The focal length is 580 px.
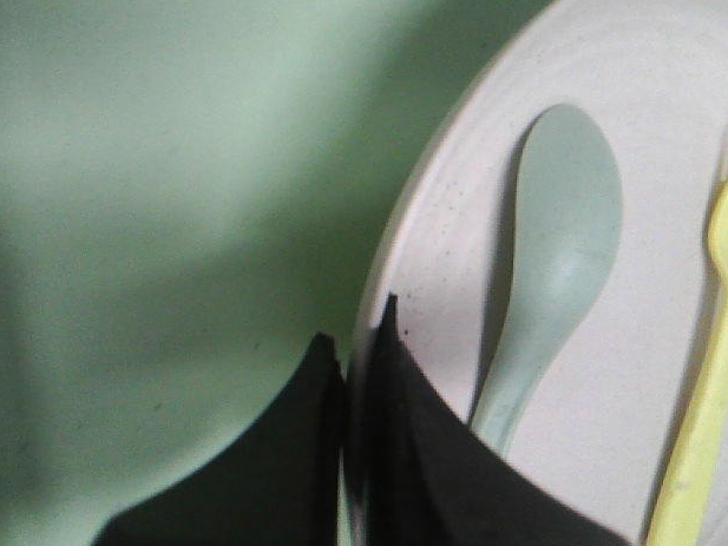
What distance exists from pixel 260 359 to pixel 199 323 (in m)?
0.019

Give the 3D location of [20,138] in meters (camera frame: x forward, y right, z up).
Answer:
(0.121, -0.072, 0.028)

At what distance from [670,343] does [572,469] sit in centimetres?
5.6

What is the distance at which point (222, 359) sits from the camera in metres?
0.148

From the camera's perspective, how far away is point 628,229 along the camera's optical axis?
177mm

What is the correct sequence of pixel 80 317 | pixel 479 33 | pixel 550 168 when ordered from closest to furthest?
pixel 80 317, pixel 550 168, pixel 479 33

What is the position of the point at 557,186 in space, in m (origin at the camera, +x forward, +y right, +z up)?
(0.155, 0.052, 0.023)

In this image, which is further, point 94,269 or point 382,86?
point 382,86

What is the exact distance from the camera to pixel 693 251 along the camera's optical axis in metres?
0.196

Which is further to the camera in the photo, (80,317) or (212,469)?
(80,317)

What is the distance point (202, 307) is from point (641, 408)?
0.150 meters

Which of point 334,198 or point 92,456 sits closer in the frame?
point 92,456

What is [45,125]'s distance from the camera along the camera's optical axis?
12.3 centimetres

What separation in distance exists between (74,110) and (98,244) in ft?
0.097

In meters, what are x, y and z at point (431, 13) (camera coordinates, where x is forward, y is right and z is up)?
(0.173, 0.020, 0.078)

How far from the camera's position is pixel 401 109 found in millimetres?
170

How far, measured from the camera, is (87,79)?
127mm

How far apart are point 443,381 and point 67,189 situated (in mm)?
101

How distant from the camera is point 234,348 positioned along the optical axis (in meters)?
0.149

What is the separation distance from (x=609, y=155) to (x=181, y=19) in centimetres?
11.9

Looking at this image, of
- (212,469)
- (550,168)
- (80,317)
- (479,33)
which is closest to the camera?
(212,469)

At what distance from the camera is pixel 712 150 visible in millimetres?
186

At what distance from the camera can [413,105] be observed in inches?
6.79
